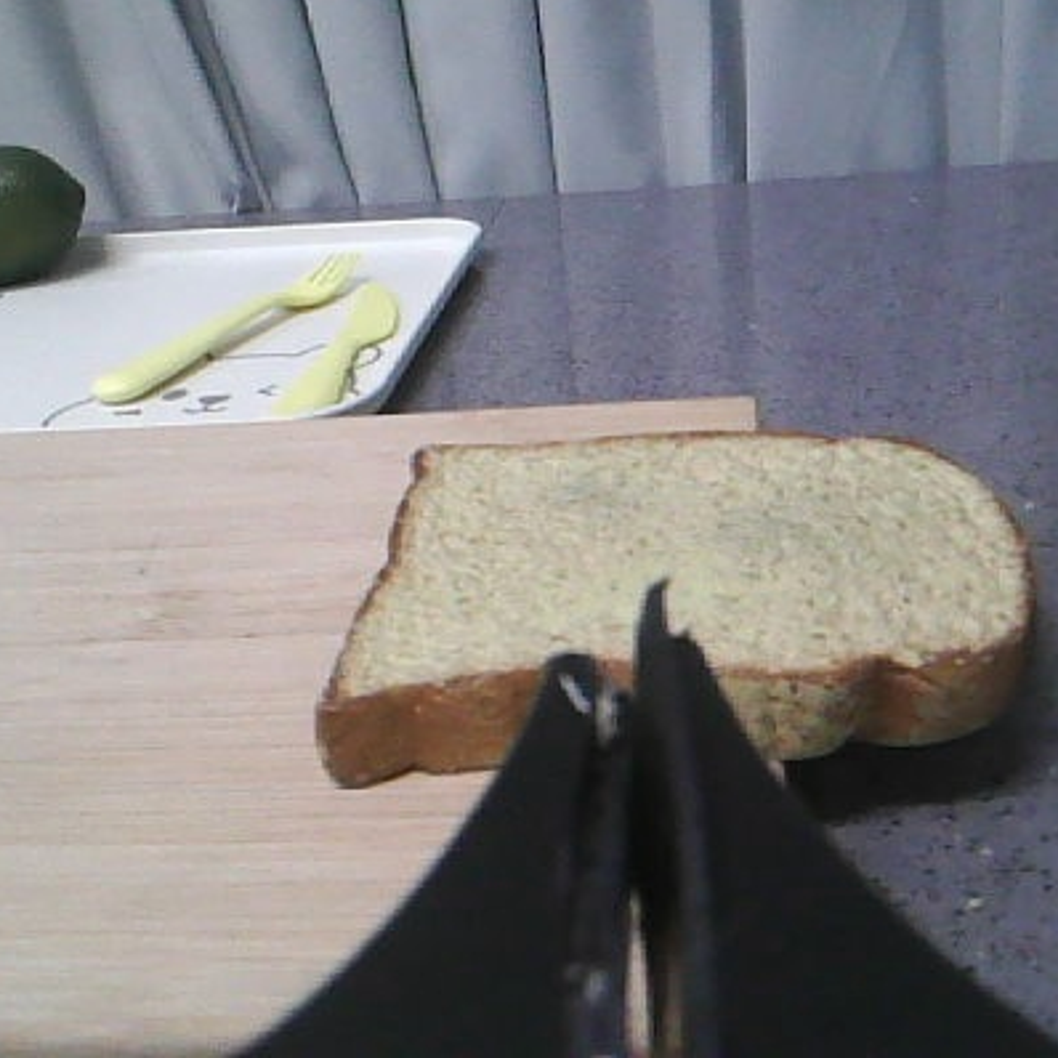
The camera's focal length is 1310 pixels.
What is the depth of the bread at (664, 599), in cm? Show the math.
True span ~ 13.7 cm
Endpoints: (355, 619), (1029, 577)
Apparent span = sqrt((1029 - 355)**2 + (619 - 577)**2) = 675 px
Distance = focal length * true span / apparent span = 1310 * 13.7 / 675 = 26.6 cm
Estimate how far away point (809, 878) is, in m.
0.074
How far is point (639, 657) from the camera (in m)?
0.104
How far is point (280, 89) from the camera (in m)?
0.752
